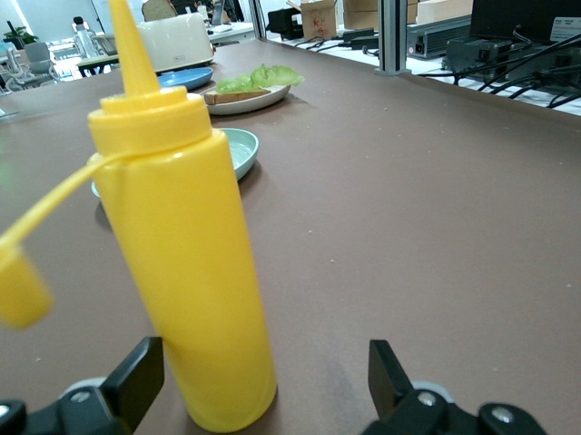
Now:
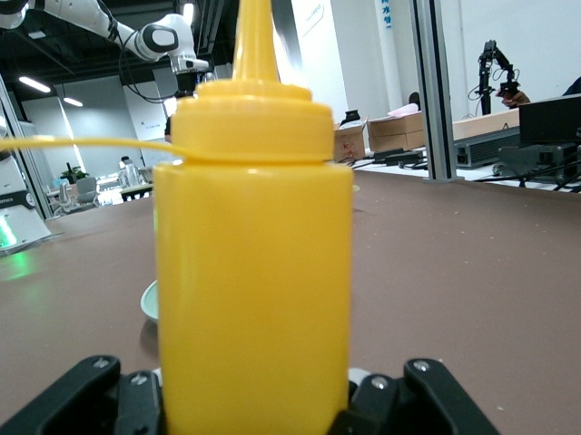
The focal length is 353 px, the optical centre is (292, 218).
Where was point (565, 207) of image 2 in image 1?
[473, 109]
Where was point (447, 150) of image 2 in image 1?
[397, 41]
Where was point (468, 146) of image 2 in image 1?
[426, 34]
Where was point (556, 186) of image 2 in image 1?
[482, 85]
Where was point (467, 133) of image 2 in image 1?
[438, 16]
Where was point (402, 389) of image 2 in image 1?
on the gripper
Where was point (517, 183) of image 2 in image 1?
[453, 80]
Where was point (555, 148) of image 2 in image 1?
[492, 45]
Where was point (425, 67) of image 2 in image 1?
out of view
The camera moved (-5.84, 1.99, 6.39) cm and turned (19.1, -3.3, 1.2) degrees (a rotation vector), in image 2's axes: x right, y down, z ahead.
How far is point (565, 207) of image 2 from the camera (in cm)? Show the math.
Same point in image 1: (473, 109)
Lens distortion: small
Without the rotation = (473, 109) rotated by (-19.1, 3.3, -1.2) degrees = (489, 225)
Parallax in x = 489 - 565 = -76 px
Pixels from centre = 489 - 292 = 197 px
Depth = (focal length * move right - pixels from centre * move ahead) / parallax = (353 * (-5.84) - 197 * 6.39) / (-76) = (-2061.52 - 1258.83) / (-76) = -3320.35 / (-76) = 43.7 cm
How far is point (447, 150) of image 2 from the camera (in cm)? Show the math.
Same point in image 1: (397, 41)
Lens distortion: small
Without the rotation = (397, 41) rotated by (-19.1, 3.3, -1.2) degrees = (406, 167)
Parallax in x = 406 - 447 = -41 px
Pixels from centre = 406 - 292 = 114 px
Depth = (focal length * move right - pixels from centre * move ahead) / parallax = (353 * (-5.84) - 114 * 6.39) / (-41) = (-2061.52 - 728.46) / (-41) = -2789.98 / (-41) = 68.0 cm
